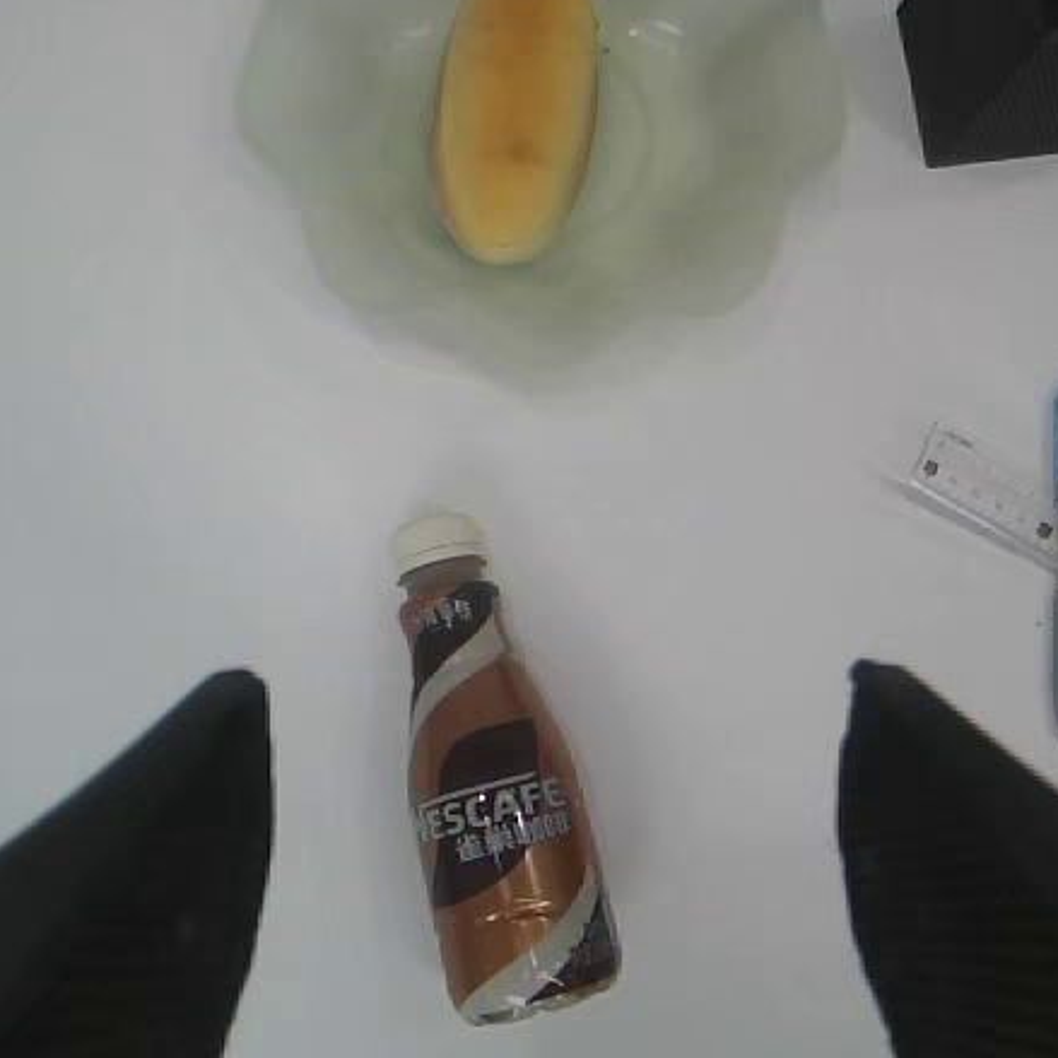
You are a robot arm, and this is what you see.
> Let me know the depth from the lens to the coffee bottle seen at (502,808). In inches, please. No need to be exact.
15 in
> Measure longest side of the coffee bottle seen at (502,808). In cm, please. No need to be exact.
16 cm
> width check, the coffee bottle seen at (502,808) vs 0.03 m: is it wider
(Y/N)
Y
